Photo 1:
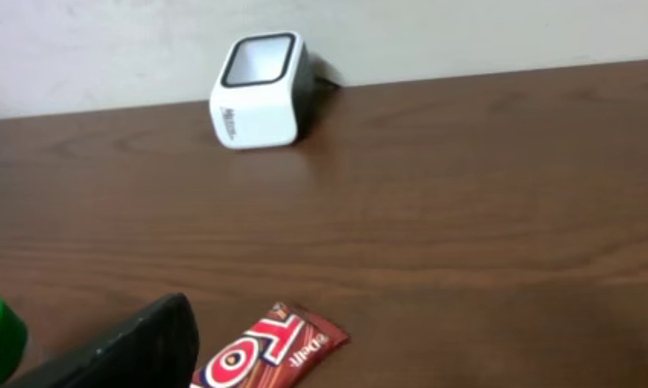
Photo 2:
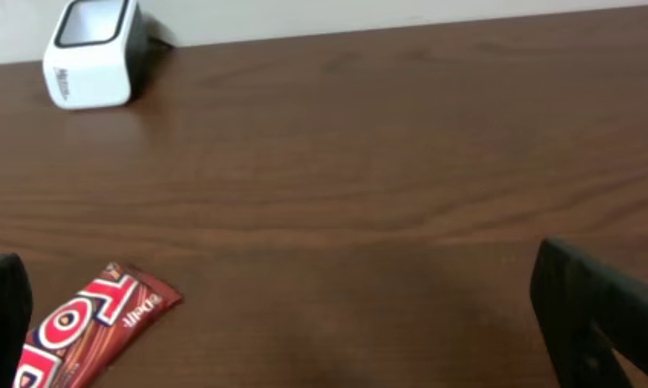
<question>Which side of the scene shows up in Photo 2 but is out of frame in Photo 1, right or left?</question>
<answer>Right</answer>
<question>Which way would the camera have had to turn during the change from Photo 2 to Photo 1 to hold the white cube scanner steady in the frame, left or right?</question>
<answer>Right</answer>
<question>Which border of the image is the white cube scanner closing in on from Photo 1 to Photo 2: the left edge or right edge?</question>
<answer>Left edge</answer>
